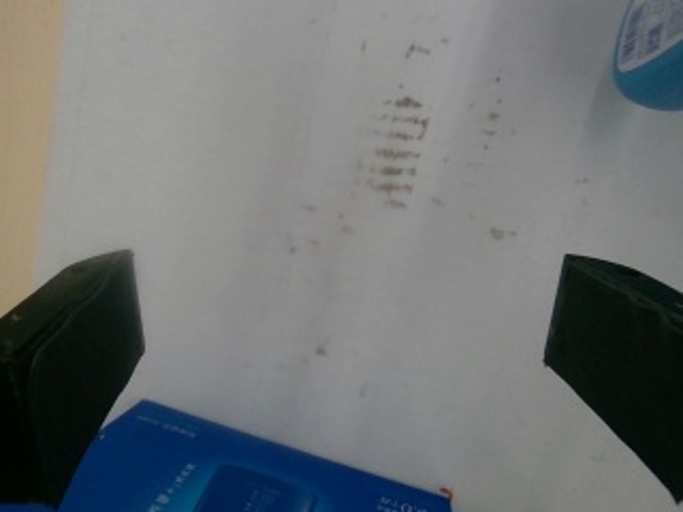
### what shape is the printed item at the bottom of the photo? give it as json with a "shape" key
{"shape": "rectangular"}

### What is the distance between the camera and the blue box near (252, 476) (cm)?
30.0

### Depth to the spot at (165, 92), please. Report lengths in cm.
32.6

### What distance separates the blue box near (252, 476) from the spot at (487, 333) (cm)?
18.3

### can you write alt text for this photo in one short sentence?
two dark gripper fingers over a white surface with brown smudges, with blue items at the bottom and top right.

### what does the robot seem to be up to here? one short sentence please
the open gripper seems to be hovering over a marked white surface, maybe about to pick something up.

